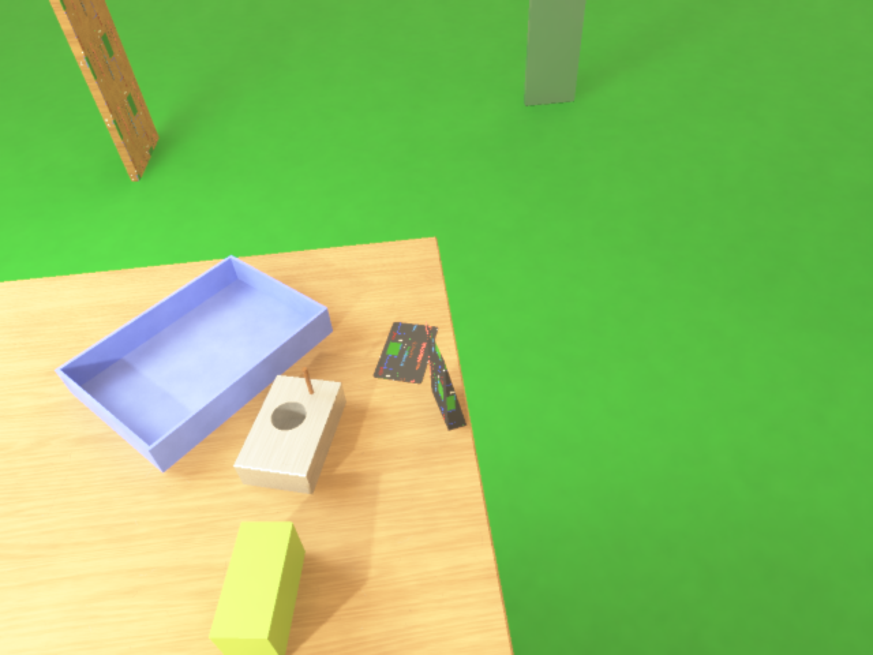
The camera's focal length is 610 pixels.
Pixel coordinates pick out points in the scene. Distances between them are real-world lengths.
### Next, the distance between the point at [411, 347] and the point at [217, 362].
About 21.4 centimetres

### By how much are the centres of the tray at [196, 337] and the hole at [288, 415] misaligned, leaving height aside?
About 15.6 centimetres

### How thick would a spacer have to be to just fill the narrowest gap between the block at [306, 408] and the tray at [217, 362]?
About 2.3 centimetres

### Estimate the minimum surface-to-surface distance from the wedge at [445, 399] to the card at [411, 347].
About 1.5 centimetres

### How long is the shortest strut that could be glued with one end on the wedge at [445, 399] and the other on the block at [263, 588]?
About 17.1 centimetres

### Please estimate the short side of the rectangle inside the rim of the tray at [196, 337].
About 16.1 centimetres

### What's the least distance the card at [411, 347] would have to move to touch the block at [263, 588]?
About 19.6 centimetres

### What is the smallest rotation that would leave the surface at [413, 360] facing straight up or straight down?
About 0°

